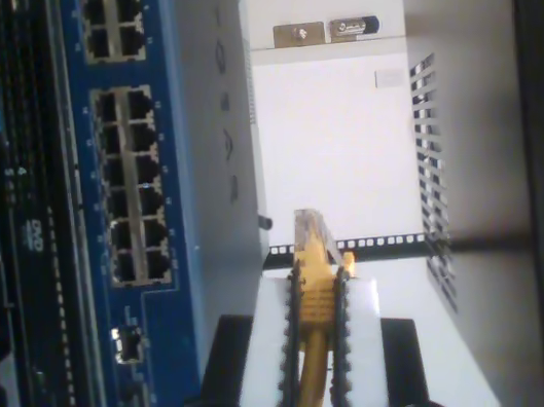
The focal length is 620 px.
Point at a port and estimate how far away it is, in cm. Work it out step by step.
Pixel: (127, 337)
Opposite edges: (125, 326), (128, 363)
Size in pixels = √((128 − 125)² + (363 − 326)²) = 37 px
True size ≈ 1.6 cm
Depth = focal length × true size / size in pixels = 620 × 1.6 / 37 = 26.8 cm
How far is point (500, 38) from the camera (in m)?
0.295
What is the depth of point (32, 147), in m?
0.259
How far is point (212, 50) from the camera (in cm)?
36.0
